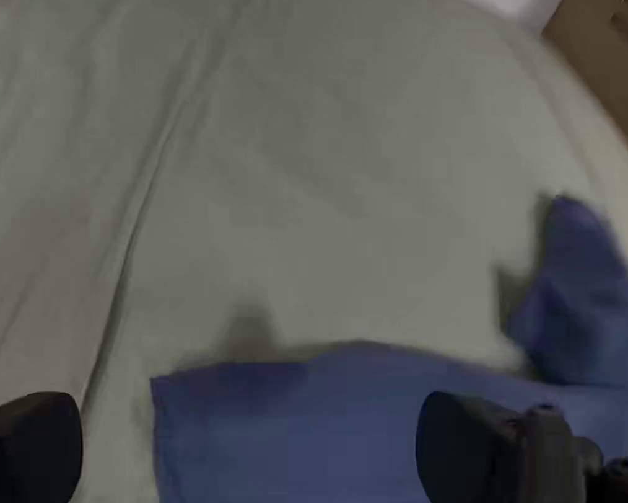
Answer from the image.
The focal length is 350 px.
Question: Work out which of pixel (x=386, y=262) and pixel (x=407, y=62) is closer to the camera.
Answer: pixel (x=386, y=262)

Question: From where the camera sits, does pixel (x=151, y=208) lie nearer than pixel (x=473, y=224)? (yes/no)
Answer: yes

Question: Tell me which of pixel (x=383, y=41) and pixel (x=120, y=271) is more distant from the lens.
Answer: pixel (x=383, y=41)

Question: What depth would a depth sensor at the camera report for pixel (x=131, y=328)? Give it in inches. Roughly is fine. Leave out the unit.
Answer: 6

